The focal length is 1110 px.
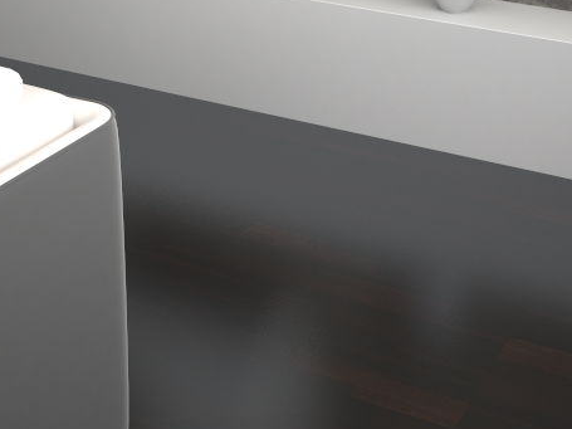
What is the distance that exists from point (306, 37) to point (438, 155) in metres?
0.52

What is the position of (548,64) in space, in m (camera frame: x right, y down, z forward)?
(0.70, -0.39, 2.90)

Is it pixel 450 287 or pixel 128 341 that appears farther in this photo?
pixel 450 287

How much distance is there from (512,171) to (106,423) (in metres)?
1.56

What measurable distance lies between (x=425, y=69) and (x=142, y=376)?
1.28 m

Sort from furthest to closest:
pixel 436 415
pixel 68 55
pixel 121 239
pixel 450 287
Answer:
pixel 68 55 → pixel 450 287 → pixel 436 415 → pixel 121 239

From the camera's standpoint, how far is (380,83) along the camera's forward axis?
125 inches

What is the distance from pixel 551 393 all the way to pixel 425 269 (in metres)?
0.49

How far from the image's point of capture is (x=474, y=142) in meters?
3.10

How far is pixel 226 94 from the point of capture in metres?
3.45

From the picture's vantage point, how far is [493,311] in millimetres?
2433

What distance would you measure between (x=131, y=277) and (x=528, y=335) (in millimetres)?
878

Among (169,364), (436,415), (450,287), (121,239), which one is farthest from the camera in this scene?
(450,287)

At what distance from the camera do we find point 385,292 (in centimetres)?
250

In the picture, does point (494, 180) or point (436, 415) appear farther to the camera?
point (494, 180)

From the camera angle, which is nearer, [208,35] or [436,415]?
[436,415]

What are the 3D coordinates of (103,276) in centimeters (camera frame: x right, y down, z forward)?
(-27, 9, 173)

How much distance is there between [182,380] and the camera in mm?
2231

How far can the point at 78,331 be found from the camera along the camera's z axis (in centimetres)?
170

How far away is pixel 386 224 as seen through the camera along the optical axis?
2.78m

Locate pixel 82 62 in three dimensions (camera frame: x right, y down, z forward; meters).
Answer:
(-0.67, -0.50, 3.68)

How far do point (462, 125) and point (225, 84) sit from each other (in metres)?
0.78

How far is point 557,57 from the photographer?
2874mm
